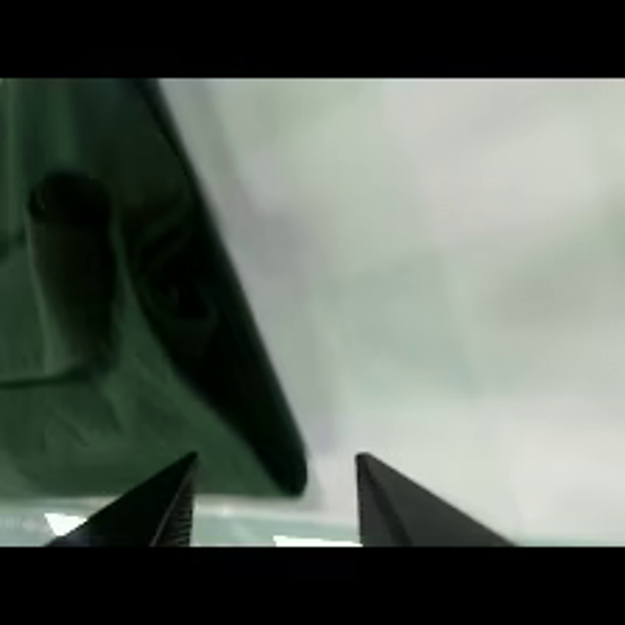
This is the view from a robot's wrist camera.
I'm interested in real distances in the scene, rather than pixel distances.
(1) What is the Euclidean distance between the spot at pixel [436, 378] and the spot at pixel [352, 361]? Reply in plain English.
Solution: Taking depth into account, the spot at pixel [436, 378] and the spot at pixel [352, 361] are 2.9 cm apart.
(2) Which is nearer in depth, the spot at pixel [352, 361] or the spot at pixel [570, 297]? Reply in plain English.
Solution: Checking the spot at pixel [352, 361] against the spot at pixel [570, 297], the one with less depth is the spot at pixel [570, 297].
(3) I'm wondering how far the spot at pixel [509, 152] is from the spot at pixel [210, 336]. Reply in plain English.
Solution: The spot at pixel [509, 152] lies at a distance from the spot at pixel [210, 336] of about 11.9 cm.
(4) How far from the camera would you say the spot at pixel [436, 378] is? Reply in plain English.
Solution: The distance from the camera to the spot at pixel [436, 378] comes out to 18.3 cm.
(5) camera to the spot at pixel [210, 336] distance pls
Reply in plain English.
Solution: The distance between the lens and the spot at pixel [210, 336] is 22.9 cm.
